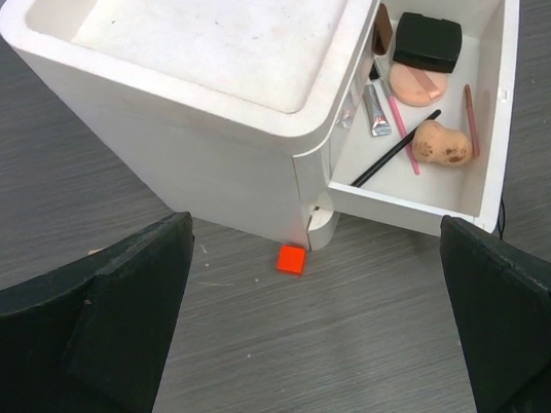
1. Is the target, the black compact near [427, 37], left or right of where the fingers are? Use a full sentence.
The side of the gripper that the black compact near [427, 37] is on is the right.
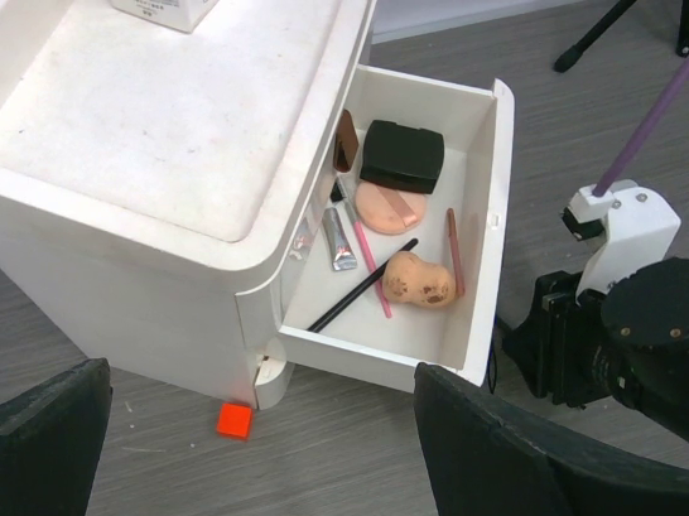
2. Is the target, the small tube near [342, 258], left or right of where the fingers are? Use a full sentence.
The side of the gripper that the small tube near [342, 258] is on is the right.
